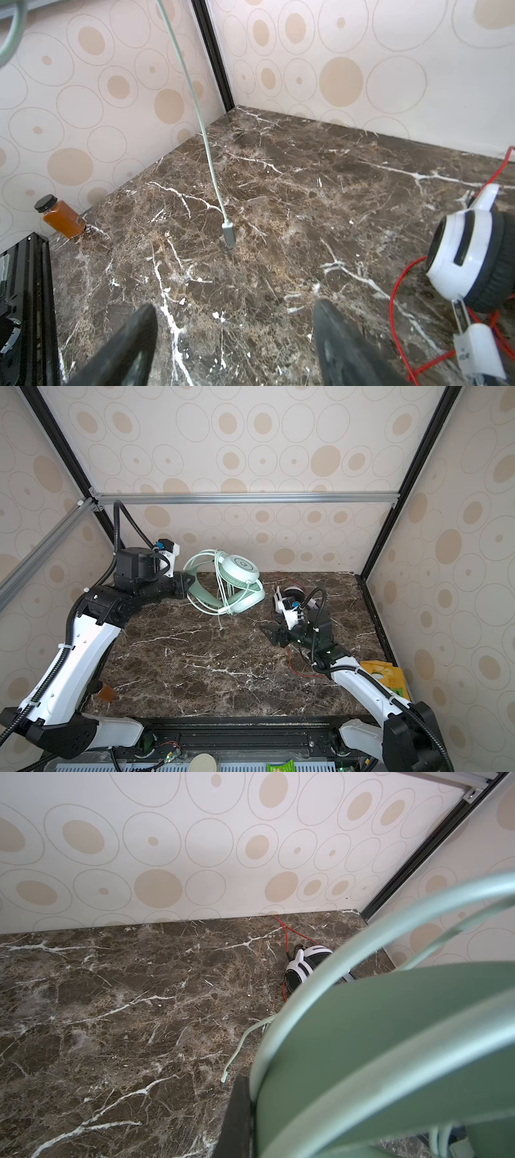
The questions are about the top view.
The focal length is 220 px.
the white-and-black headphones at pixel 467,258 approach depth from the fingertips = 0.09 meters
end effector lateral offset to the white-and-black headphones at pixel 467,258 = right: 0.22 meters
